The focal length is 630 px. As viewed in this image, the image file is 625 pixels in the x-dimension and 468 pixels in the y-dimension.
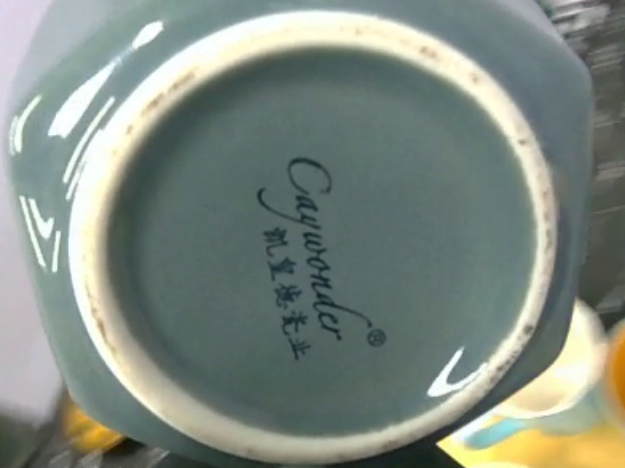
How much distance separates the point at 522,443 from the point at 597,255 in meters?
0.168

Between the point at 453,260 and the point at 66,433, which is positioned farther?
the point at 66,433

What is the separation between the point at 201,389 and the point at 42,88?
0.039 m

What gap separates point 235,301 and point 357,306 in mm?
15

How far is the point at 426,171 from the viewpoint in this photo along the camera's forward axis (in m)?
0.074

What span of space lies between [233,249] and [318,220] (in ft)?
0.035

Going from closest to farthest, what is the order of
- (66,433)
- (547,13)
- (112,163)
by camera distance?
1. (112,163)
2. (547,13)
3. (66,433)

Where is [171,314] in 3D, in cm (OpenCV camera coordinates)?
(-1.7, 1.0, 7.5)

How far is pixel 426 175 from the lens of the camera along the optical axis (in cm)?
7.4

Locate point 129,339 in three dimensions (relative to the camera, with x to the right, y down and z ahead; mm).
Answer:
(-22, 13, 74)

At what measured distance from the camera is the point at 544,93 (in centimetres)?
7.6

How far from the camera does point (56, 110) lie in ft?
0.231

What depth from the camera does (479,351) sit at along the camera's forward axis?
3.10 inches

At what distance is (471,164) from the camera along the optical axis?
0.074 meters

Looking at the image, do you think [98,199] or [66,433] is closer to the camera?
[98,199]

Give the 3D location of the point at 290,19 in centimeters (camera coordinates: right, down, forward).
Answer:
(-0.2, -2.2, 6.7)

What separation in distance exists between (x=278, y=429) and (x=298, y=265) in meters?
0.021

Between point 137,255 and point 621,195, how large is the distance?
53.6 centimetres

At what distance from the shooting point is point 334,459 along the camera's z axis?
78 mm

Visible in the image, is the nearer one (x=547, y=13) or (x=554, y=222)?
(x=554, y=222)

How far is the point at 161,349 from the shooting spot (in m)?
0.075

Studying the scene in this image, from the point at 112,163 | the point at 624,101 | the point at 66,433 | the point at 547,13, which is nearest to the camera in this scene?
the point at 112,163

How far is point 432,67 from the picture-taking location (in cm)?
6.9
